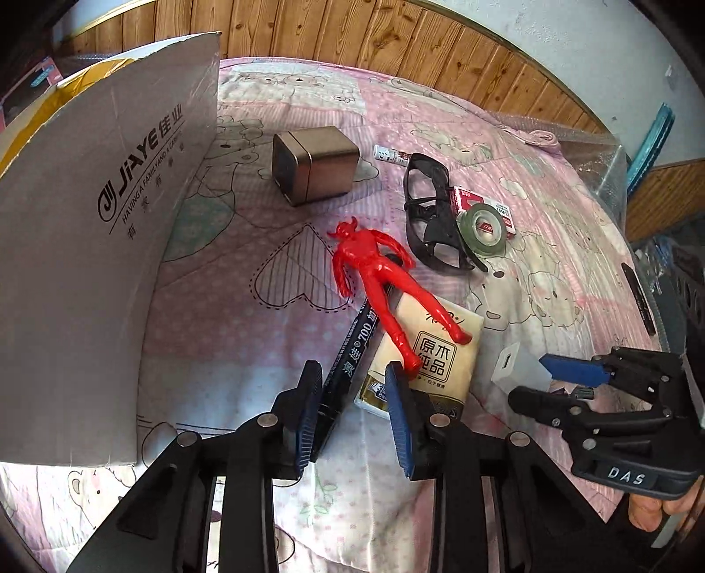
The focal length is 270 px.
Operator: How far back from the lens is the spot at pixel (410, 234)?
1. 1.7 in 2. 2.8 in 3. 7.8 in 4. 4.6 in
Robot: 3
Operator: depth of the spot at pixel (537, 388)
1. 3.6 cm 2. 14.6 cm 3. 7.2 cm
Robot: 2
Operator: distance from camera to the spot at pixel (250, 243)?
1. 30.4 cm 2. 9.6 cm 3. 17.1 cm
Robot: 3
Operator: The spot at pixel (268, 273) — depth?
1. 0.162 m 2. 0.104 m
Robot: 1
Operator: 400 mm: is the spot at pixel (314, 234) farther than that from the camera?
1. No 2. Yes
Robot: 1
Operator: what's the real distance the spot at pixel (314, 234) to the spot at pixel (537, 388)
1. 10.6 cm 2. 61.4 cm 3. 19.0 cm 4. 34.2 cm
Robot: 3
